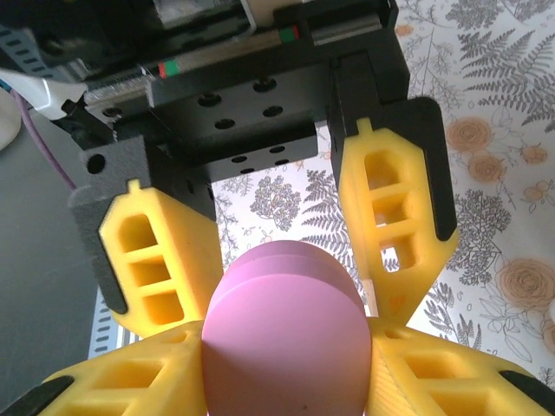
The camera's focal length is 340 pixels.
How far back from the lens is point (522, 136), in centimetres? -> Its depth is about 30.5 centimetres.
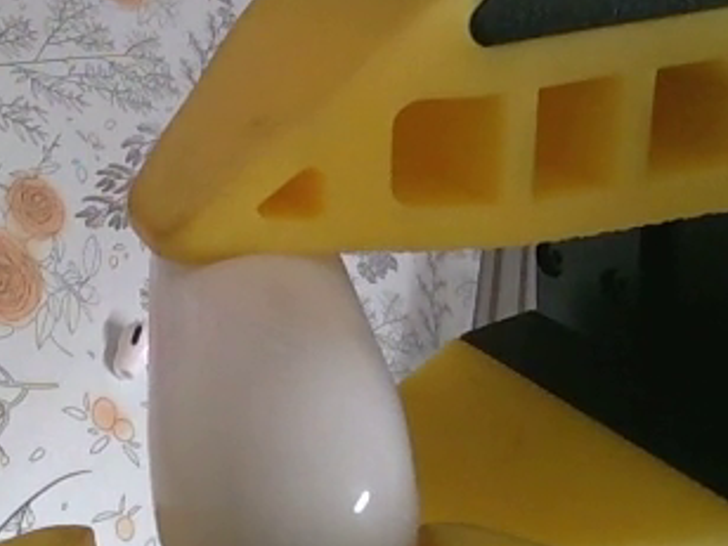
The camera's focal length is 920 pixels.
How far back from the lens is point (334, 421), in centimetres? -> Its depth is about 7.7 centimetres.
